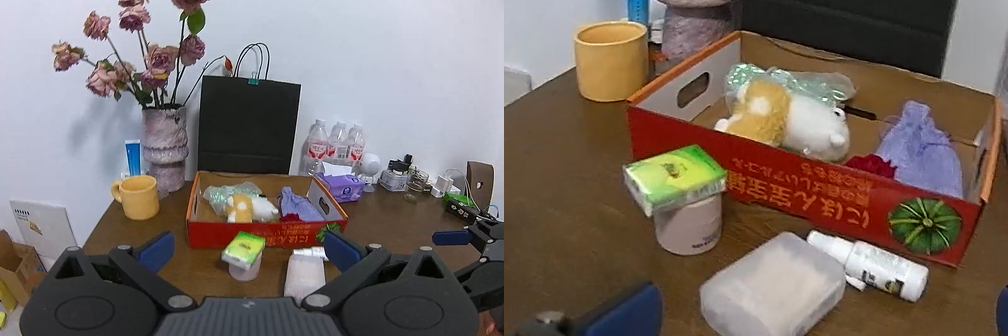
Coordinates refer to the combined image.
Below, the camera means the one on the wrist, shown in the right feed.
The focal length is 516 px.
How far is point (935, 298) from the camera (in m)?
0.394
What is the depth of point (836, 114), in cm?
51.8
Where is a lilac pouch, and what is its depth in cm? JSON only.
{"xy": [917, 145], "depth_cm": 54.0}
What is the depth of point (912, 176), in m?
0.507
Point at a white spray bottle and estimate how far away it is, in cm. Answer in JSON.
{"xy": [872, 264], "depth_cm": 38.4}
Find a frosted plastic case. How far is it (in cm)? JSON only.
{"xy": [772, 295], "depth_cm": 32.1}
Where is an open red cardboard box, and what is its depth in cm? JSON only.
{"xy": [802, 198], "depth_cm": 43.7}
